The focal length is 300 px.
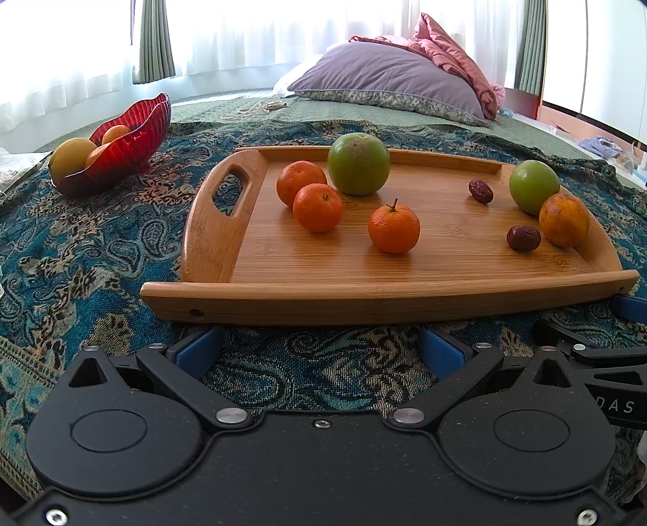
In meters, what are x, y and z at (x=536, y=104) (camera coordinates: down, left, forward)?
(-0.935, -1.331, 1.347)

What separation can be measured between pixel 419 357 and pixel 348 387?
0.128 feet

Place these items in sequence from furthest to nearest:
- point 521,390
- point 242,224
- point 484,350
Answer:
1. point 242,224
2. point 484,350
3. point 521,390

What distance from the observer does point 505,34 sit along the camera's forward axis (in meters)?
1.171

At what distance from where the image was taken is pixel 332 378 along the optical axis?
0.426 feet

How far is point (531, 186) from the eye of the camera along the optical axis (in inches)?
9.41

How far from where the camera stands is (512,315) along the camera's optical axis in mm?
158

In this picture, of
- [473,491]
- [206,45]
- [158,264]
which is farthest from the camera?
[206,45]

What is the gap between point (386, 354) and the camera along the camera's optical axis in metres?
0.141

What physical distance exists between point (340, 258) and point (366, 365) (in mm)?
79

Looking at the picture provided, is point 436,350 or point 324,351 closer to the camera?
point 436,350

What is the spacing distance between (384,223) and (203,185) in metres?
0.133

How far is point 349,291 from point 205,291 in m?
0.070

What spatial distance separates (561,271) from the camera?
0.187m

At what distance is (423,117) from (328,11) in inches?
40.80

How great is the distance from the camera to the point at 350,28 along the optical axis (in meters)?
1.276

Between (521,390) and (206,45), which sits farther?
(206,45)

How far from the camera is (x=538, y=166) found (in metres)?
0.238

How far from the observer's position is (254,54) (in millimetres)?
1366

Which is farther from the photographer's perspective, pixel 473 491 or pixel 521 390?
pixel 521 390

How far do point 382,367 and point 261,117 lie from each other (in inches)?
26.72

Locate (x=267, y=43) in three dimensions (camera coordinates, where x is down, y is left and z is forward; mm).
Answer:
(-1156, 298, 1333)

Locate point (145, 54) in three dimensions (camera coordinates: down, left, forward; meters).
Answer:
(-1.058, 0.930, 1.118)
